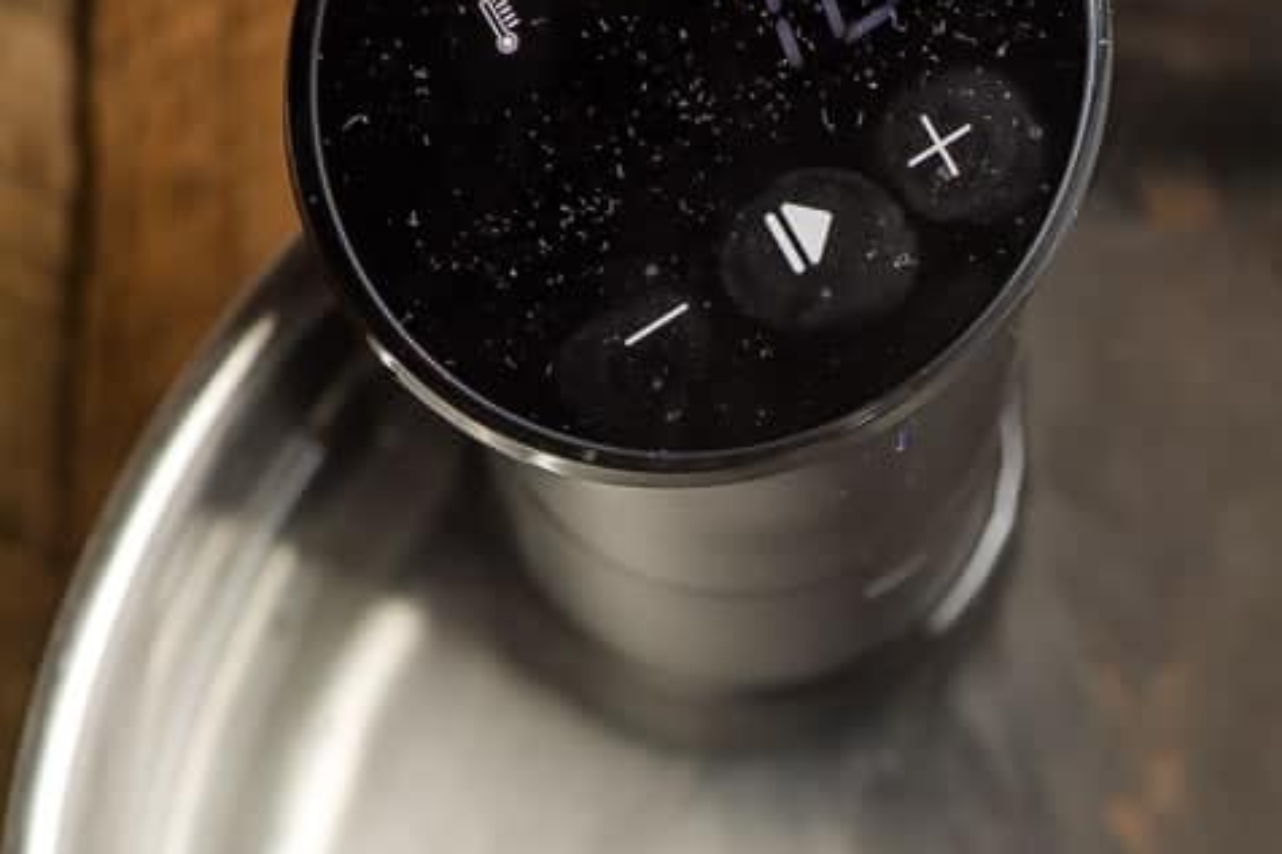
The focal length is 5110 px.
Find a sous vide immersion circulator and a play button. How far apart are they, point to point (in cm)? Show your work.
Sous vide immersion circulator: pixel (715, 141), depth ≈ 48.0 cm
Play button: pixel (822, 254), depth ≈ 47.7 cm
Difference in the image plane ≈ 1.5 cm
Depth difference = 48.0 - 47.7 = 0.3 cm
Total distance = √(difference in the image plane² + depth difference²) = √(1.5² + 0.3²) = 1.5 cm
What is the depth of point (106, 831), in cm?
55.5
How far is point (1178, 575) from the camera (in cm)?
58.0
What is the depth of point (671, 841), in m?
0.57
